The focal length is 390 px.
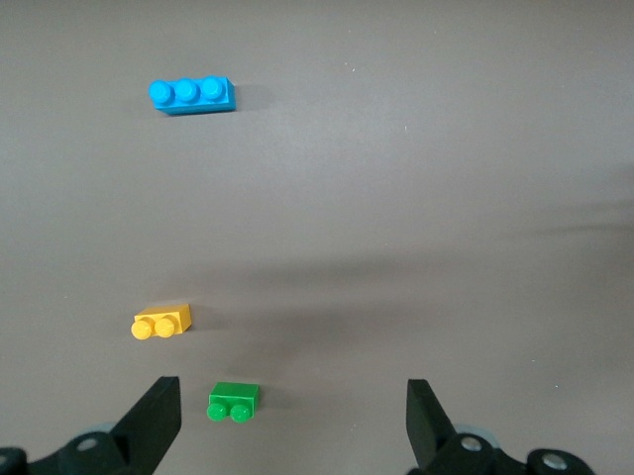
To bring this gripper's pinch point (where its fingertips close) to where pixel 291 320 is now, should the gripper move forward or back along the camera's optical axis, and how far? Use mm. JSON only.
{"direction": "forward", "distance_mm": 386}

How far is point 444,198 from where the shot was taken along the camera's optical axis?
524 millimetres

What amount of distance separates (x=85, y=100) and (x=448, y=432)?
23.05 inches

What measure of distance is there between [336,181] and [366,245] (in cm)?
9.8

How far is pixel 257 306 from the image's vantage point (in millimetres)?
548

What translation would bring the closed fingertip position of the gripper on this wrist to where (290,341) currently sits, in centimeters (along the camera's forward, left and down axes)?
(39.1, 3.2, 8.3)

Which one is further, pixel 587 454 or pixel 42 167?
pixel 587 454

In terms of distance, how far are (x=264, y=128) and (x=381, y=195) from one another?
7.20 inches

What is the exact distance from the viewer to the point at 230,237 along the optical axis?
0.535 m

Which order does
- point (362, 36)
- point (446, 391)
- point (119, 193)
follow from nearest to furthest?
point (362, 36), point (119, 193), point (446, 391)

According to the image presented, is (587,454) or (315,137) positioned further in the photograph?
(587,454)

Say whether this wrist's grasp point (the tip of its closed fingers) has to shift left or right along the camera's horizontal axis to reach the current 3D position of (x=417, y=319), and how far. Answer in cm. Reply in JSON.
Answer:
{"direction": "right", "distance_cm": 14.9}

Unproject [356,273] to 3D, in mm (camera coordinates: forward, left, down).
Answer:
(540, -51, 45)

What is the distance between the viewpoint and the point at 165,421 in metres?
0.136

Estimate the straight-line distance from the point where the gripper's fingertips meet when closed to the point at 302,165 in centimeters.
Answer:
39.3

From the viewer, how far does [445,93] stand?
1.656 ft

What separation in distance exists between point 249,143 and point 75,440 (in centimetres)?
45.0

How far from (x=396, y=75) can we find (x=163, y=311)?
0.444 meters

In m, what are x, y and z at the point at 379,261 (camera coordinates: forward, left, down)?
(0.537, -0.083, 0.028)

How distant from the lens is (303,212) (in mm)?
529

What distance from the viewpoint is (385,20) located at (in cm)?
49.3

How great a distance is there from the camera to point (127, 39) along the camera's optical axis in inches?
19.67

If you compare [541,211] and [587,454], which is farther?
[587,454]

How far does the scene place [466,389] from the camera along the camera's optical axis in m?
0.562

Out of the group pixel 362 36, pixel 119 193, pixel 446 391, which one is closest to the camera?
pixel 362 36

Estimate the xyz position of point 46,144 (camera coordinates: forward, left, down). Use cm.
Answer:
(51.9, 37.4, -13.2)

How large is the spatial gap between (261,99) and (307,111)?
0.209 feet
